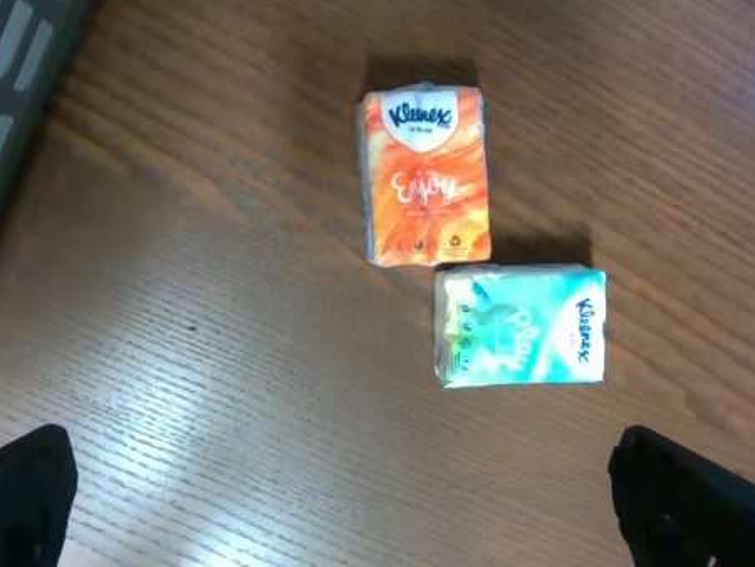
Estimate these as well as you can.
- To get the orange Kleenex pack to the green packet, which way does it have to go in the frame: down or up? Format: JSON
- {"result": "down"}
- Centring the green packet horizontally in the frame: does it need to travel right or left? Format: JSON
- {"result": "left"}
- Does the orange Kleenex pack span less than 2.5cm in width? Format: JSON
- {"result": false}
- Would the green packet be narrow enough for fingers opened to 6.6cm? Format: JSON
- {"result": true}
